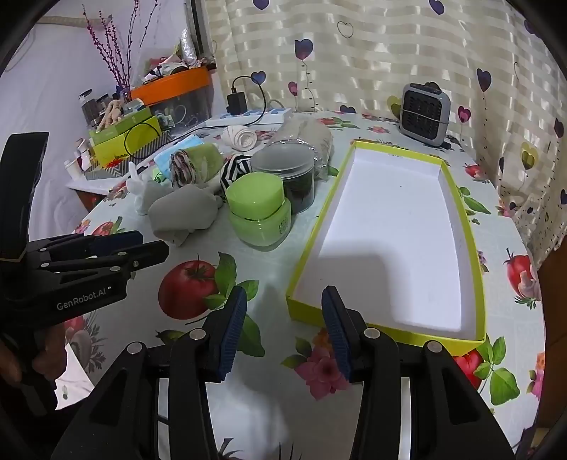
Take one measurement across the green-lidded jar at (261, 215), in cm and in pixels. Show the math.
Physical size ≈ 7.0 cm
Edge pixels: (247, 174), (271, 244)
Size in pixels = √((271 - 247)² + (244 - 174)²) = 74 px
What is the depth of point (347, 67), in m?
0.43
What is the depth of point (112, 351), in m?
0.14
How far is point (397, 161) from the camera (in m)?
0.29
